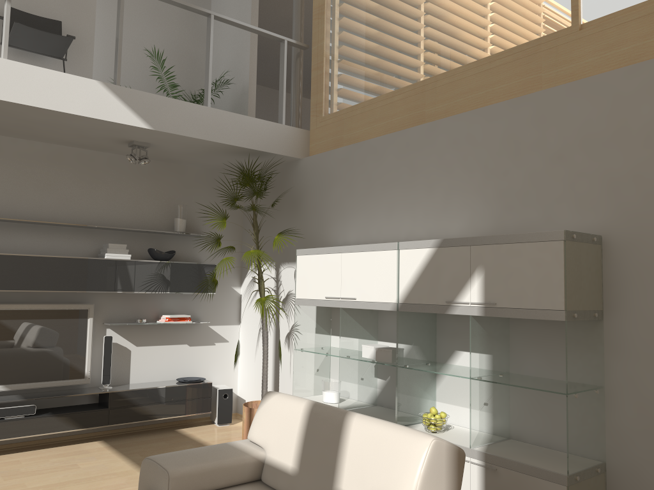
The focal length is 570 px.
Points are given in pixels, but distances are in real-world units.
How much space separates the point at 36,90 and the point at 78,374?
8.30 ft

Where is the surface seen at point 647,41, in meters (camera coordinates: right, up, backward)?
(1.80, 1.14, -3.18)

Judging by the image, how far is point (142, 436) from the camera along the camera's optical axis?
5334 millimetres

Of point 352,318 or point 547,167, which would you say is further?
point 352,318

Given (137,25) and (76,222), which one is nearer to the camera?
(76,222)

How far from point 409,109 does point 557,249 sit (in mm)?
2049

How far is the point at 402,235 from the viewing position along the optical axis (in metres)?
4.44

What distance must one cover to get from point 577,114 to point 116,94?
3372mm

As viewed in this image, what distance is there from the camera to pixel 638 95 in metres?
3.11

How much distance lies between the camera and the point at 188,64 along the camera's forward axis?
23.9 feet

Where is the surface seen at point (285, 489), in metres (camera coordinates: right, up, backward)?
(-0.20, -1.17, -2.70)

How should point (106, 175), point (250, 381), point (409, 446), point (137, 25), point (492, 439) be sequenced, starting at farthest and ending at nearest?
1. point (137, 25)
2. point (250, 381)
3. point (106, 175)
4. point (492, 439)
5. point (409, 446)

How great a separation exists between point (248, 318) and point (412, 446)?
161 inches

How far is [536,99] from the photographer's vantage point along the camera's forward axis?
3.60m

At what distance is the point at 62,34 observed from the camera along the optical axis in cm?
530

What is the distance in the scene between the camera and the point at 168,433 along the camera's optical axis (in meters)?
5.47

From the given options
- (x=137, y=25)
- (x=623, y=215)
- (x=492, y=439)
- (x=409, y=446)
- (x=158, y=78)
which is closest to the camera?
(x=409, y=446)

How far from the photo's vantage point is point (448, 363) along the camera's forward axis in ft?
13.2

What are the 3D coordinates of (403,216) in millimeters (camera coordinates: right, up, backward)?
(599, 223, -4446)

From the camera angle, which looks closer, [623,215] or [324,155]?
[623,215]

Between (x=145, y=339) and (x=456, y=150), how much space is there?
3.55m

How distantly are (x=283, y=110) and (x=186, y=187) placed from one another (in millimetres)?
1353

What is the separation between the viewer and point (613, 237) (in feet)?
10.4
